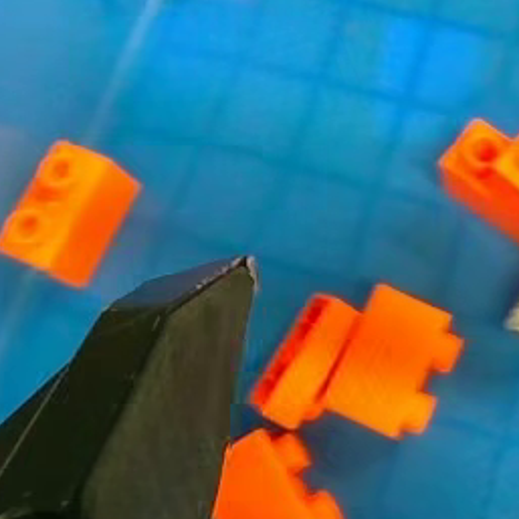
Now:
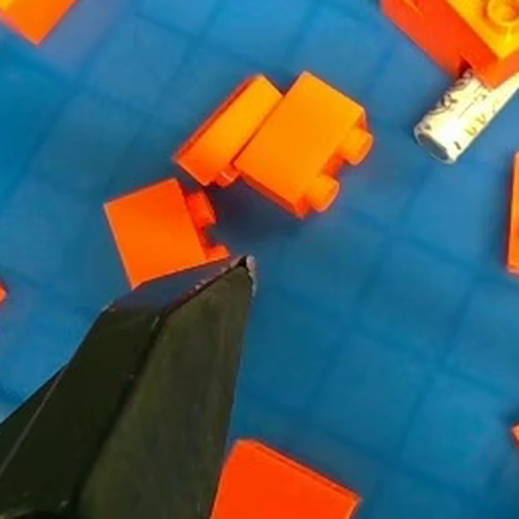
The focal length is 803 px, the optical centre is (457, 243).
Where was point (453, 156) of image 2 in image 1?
out of view
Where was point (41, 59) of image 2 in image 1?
[89, 304]
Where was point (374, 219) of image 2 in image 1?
[477, 426]
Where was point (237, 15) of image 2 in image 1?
[288, 219]
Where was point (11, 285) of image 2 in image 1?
out of view
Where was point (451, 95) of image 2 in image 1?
out of view
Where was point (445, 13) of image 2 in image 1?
out of view
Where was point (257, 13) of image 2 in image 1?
[309, 213]
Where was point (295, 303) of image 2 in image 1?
out of view
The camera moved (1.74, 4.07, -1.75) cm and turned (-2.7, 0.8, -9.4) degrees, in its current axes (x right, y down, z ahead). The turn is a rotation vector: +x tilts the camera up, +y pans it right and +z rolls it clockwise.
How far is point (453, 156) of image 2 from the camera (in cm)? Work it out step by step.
Same point in image 1: out of view, so can't triangulate
Depth by eye ≈ 20.6 cm
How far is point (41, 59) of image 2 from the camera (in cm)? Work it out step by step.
Same point in image 1: (89, 304)
Lens distortion: too large to triangulate
Depth by eye ≈ 21.6 cm
